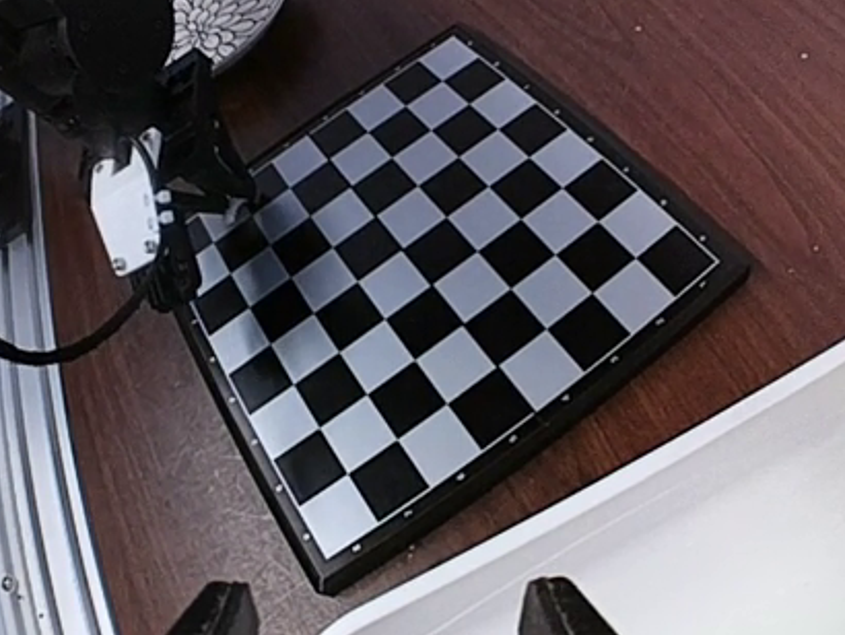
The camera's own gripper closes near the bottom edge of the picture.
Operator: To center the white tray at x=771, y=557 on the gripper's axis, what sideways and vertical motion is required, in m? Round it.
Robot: Right: 0.18 metres, then down: 0.16 metres
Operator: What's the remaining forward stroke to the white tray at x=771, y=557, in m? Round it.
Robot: 0.13 metres
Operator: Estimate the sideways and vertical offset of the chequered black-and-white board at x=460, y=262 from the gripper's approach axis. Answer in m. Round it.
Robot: Right: 0.04 metres, then down: 0.08 metres
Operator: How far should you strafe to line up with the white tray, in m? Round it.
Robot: Right: 0.18 metres
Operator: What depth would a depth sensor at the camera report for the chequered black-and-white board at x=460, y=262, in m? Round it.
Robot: 0.39 metres
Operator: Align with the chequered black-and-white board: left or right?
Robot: Right
